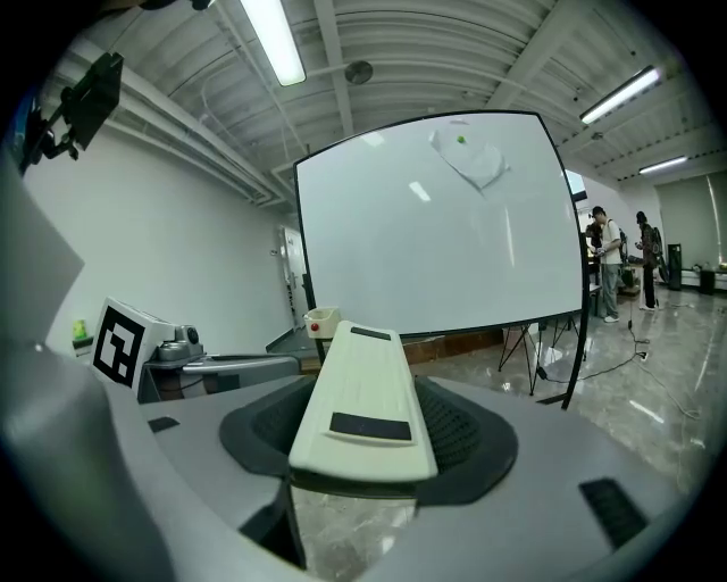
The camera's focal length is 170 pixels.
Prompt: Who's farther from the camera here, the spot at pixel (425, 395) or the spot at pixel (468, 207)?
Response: spot at pixel (468, 207)

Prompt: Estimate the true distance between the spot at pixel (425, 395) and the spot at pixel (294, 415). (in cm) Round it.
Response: 7

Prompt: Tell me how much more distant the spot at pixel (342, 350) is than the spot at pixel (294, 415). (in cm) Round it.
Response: 3

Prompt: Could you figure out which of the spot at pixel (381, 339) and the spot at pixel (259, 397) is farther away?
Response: spot at pixel (381, 339)

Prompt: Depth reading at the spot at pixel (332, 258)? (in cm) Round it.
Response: 73

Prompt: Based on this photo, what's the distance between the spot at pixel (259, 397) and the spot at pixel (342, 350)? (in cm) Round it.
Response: 6

